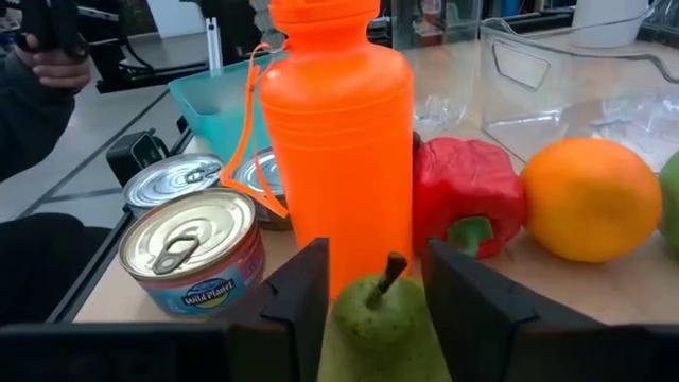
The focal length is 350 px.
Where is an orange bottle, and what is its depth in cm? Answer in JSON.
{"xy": [335, 90], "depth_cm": 13.8}
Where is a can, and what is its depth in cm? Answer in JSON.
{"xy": [192, 248], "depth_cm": 20.6}
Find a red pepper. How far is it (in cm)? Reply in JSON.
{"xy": [468, 187], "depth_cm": 18.6}
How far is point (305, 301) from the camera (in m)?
0.069
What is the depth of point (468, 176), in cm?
19.0
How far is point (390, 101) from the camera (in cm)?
14.4
